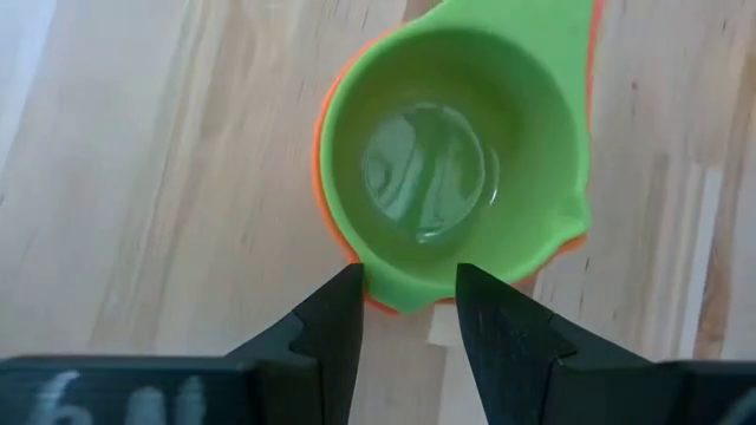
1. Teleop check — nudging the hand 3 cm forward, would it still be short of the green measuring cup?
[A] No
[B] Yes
B
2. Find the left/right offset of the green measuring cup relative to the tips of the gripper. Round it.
2 cm right
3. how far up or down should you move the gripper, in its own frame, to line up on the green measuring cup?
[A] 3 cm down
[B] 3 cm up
B
